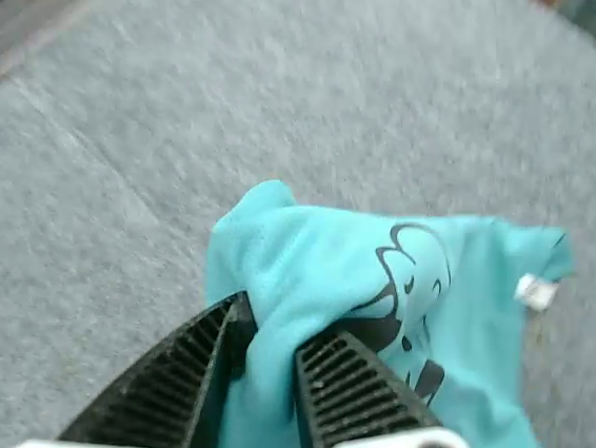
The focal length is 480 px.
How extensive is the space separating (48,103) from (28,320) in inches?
5.51

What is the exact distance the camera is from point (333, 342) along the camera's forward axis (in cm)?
10.8

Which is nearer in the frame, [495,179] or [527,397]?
[527,397]

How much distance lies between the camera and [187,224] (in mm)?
291

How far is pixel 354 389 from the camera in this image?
93 millimetres

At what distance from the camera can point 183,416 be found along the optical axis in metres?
0.09

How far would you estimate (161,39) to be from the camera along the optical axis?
32.8 cm

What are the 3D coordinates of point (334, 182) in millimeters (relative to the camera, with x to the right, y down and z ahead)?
(23, -26, 304)

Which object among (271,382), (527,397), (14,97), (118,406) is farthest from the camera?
(14,97)

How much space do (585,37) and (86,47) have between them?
35.0 centimetres

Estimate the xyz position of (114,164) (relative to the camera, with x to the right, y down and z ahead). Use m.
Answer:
(-0.116, -0.037, 0.300)

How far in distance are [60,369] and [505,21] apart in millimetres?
369

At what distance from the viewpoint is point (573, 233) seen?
11.97 inches

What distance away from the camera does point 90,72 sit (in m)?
0.32

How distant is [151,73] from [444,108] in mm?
198

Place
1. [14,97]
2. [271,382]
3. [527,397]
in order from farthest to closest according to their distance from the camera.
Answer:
[14,97], [527,397], [271,382]

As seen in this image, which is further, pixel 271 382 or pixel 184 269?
pixel 184 269

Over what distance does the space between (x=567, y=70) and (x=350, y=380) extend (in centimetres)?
33.0

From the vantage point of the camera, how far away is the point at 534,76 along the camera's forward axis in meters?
0.34

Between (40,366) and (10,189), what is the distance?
0.11 m

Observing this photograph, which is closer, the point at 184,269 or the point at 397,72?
the point at 184,269

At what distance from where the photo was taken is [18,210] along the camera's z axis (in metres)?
0.29

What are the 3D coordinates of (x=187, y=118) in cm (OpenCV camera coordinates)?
(-7.2, -6.9, 31.1)
